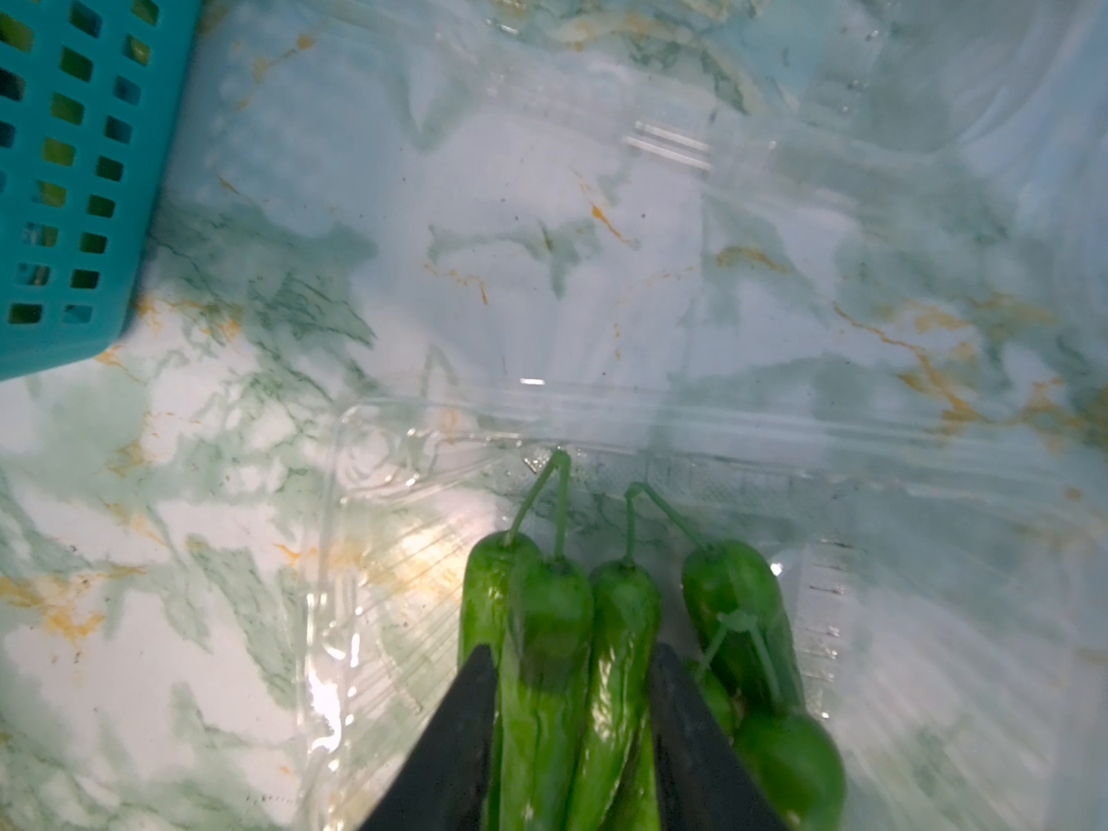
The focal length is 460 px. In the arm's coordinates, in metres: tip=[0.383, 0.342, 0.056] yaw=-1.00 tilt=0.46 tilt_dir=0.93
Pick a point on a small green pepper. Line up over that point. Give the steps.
Small green pepper: at (548, 627)
Spot straight below the gripper: (563, 648)
Offset right in the image ≈ -0.004 m
Offset up in the image ≈ 0.004 m
Image right, in the arm's axes = (cos(yaw), sin(yaw)) = (cos(-1.00), sin(-1.00)) = (0.540, -0.841)
Image up, in the arm's axes = (-sin(yaw), cos(yaw)) = (0.841, 0.540)
Move = offset right × image right + offset up × image up = -0.004 × (0.540, -0.841) + 0.004 × (0.841, 0.540) = (0.001, 0.006) m
Target = tip + move = (0.383, 0.342) + (0.001, 0.006) = (0.384, 0.348) m
Length of the move = √(0.001² + 0.006²) = 0.006 m
Lined up already (within 0.02 m)? 0.006 < 0.02, so yes
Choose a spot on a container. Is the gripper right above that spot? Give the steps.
Container: at (955, 584)
Spot straight below the gripper: (563, 648)
Offset right in the image ≈ 0.098 m
Offset up in the image ≈ 0.008 m
Image right, in the arm's axes = (cos(yaw), sin(yaw)) = (cos(-1.00), sin(-1.00)) = (0.540, -0.841)
Image up, in the arm's axes = (-sin(yaw), cos(yaw)) = (0.841, 0.540)
Move = offset right × image right + offset up × image up = 0.098 × (0.540, -0.841) + 0.008 × (0.841, 0.540) = (0.060, -0.078) m
Target = tip + move = (0.383, 0.342) + (0.060, -0.078) = (0.443, 0.264) m
Length of the move = √(0.060² + (-0.078)²) = 0.098 m
Lined up (within 0.02 m)? 0.098 ≥ 0.02, so no
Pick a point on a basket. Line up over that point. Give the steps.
Basket: at (22, 96)
Spot straight below the gripper: (563, 648)
Offset right in the image ≈ -0.133 m
Offset up in the image ≈ 0.120 m
Image right, in the arm's axes = (cos(yaw), sin(yaw)) = (cos(-1.00), sin(-1.00)) = (0.540, -0.841)
Image up, in the arm's axes = (-sin(yaw), cos(yaw)) = (0.841, 0.540)
Move = offset right × image right + offset up × image up = -0.133 × (0.540, -0.841) + 0.120 × (0.841, 0.540) = (0.029, 0.177) m
Target = tip + move = (0.383, 0.342) + (0.029, 0.177) = (0.412, 0.519) m
Length of the move = √(0.029² + 0.177²) = 0.179 m
Lined up already (within 0.02 m)? 0.179 ≥ 0.02, so no
